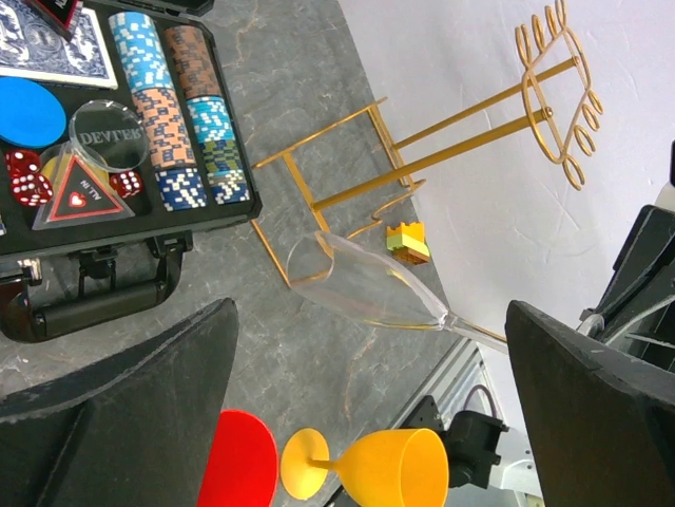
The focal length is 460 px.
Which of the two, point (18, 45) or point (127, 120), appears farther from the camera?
point (127, 120)

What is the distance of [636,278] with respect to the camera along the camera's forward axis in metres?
0.263

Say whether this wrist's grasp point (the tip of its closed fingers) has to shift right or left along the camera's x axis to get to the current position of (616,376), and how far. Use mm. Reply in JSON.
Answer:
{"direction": "right", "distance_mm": 41}

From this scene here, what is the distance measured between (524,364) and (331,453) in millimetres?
489

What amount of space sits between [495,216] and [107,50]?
618 mm

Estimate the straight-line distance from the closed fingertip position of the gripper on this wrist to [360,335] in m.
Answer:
0.506

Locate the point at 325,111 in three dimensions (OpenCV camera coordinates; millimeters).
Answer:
(-17, -212, 687)

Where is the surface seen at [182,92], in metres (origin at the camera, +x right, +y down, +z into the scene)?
(-0.145, -0.152, 0.445)

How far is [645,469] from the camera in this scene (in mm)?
69

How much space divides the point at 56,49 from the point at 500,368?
839 mm

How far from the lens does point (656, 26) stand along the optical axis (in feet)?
1.875

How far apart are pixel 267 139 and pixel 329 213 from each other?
0.431 ft

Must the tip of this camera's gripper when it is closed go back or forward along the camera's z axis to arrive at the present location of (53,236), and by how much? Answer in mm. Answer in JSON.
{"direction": "forward", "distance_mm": 196}

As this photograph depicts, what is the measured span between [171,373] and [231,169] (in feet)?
1.218

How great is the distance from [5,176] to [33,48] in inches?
3.98

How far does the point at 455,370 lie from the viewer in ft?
2.665

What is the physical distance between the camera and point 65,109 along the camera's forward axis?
1.198 ft

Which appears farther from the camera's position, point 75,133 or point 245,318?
point 245,318

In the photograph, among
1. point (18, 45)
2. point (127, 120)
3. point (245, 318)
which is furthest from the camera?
point (245, 318)

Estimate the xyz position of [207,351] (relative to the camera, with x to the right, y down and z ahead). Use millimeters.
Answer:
(-34, 26, 125)

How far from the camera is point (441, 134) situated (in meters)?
0.795

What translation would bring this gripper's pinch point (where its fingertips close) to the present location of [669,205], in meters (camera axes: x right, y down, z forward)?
(0.203, -0.050, 0.126)

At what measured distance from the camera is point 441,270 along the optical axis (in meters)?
0.881

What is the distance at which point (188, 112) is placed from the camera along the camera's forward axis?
0.446 m

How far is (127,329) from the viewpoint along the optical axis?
0.419 meters

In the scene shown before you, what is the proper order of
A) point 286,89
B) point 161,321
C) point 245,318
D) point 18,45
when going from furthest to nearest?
point 286,89, point 245,318, point 161,321, point 18,45

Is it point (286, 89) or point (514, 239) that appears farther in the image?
point (514, 239)
